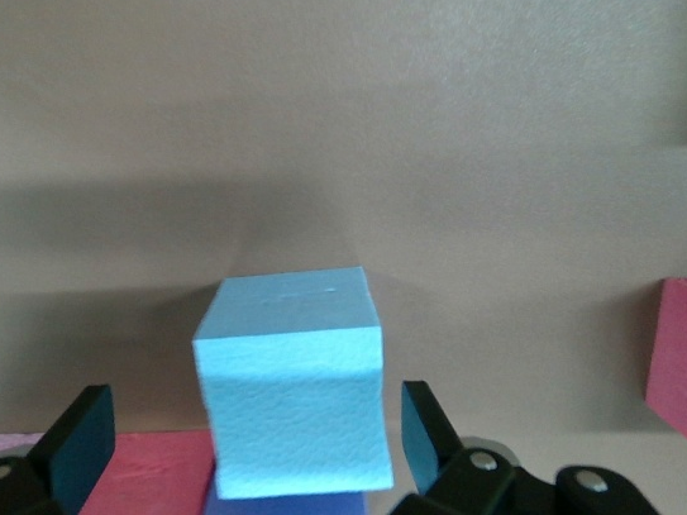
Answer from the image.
Question: Which side of the red block at pixel x=671, y=368, right or left from the camera's view, is nearer to the light blue block at pixel x=289, y=344 for a hand to reach in?
Answer: left

Question: Would pushing the red block at pixel x=671, y=368 toward the light blue block at pixel x=289, y=344 send it rightward in this image?
Answer: no

